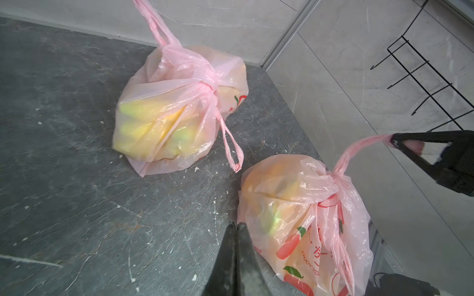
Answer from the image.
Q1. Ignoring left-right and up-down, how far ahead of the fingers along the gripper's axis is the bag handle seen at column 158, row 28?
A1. About 23.6 centimetres.

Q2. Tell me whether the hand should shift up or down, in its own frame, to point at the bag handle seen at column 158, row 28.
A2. Up.

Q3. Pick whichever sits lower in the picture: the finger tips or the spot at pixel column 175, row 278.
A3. The spot at pixel column 175, row 278.

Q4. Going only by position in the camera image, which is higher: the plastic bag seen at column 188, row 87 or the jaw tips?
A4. The plastic bag seen at column 188, row 87.

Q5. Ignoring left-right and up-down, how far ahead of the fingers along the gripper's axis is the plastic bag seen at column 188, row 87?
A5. About 19.0 centimetres.

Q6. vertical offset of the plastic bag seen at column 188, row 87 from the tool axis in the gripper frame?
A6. Up: 4.3 centimetres.

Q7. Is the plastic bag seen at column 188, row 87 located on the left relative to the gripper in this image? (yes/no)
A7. yes

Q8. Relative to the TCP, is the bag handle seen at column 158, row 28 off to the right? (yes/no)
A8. no

